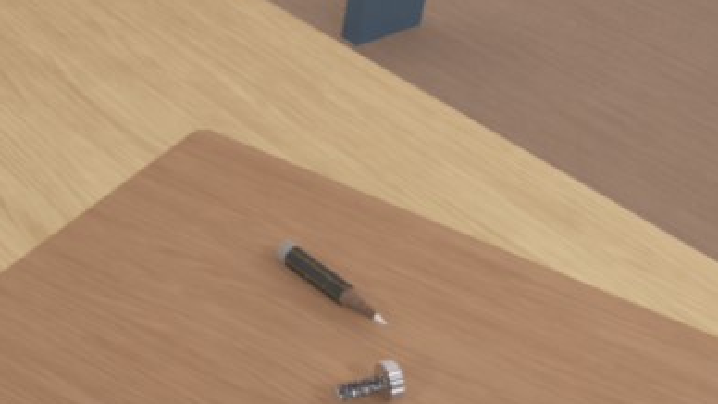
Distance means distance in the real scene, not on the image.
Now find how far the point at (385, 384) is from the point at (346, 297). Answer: 9.0 centimeters
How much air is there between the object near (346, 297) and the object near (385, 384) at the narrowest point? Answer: 4.5 centimeters
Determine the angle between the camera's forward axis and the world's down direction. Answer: 54°
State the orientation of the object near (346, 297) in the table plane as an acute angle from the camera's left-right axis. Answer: 41°
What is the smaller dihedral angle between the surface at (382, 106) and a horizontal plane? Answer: 0°
